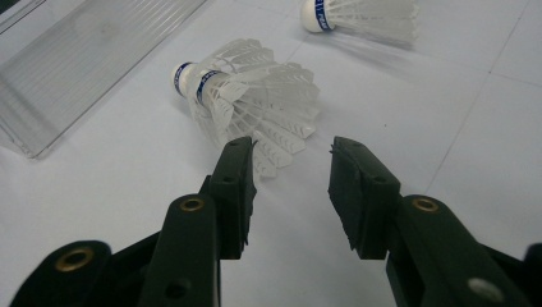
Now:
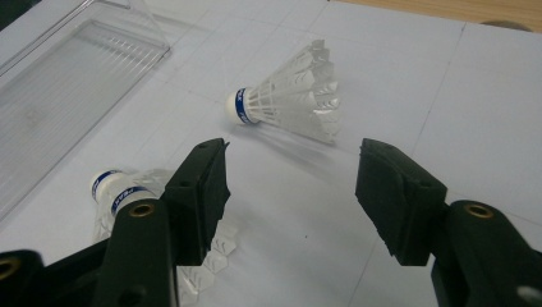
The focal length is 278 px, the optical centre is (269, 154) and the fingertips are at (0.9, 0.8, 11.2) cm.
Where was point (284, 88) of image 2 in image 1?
out of view
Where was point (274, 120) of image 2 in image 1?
[351, 26]
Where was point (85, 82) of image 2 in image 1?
[154, 2]
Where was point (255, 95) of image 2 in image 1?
[333, 2]
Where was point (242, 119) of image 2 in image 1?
[319, 22]
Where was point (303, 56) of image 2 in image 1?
out of view
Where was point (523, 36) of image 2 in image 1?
out of view
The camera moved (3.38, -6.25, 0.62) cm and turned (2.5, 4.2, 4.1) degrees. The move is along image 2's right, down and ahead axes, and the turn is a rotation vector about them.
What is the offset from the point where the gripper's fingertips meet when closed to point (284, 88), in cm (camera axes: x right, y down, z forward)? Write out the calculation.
Match in image 1: out of view, so can't triangulate
Estimated depth: about 16.4 cm
Right of the camera = (x - centre x) * depth / focal length = (284 - 269) * 16.4 / 278 = 0.9 cm
Down from the camera = (y - centre y) * depth / focal length = (88 - 154) * 16.4 / 278 = -3.9 cm
From the fingertips = (right, down, depth) - fingertips = (0.9, -3.9, 16.4) - (0.9, 0.8, 11.2) = (0.0, -4.7, 5.2) cm
Between the fingers? no
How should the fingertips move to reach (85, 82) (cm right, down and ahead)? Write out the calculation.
Match in image 1: (154, 2)
Lens distortion: small
With the camera's turn undone = (154, 2) rotated by (-2.5, -4.2, -4.1) degrees = (122, 22)
Disparity in y = 22 - 82 = -60 px
Pixels from centre = 22 - 154 = -132 px
Depth = (focal length * move down - pixels from centre * move ahead) / disparity = (278 * (-6.25) - (-132) * 0.62) / (-60) = (-1737.5 - (-81.84)) / (-60) = -1655.66 / (-60) = 27.6 cm
Right of the camera: about -18.5 cm
Down from the camera: about -7.2 cm
From the fingertips = (right, down, depth) - fingertips = (-18.5, -7.2, 27.6) - (0.9, 0.8, 11.2) = (-19.4, -8.0, 16.4) cm
Between the fingers? no
